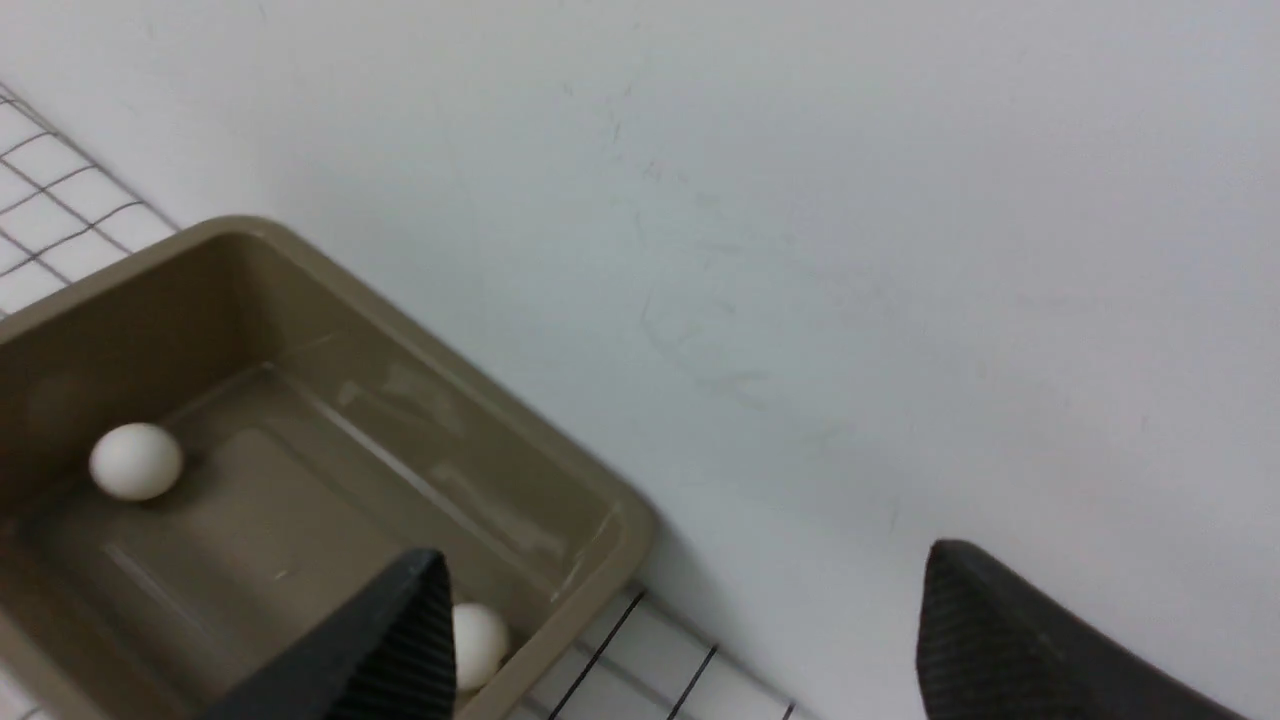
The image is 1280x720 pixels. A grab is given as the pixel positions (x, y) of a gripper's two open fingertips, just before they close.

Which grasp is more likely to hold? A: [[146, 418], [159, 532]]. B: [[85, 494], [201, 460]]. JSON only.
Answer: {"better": "B", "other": "blocked"}

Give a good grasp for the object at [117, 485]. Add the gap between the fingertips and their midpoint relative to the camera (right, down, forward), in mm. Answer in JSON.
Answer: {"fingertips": [[60, 511], [220, 438]], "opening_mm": 80, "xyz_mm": [-270, 51, 477]}

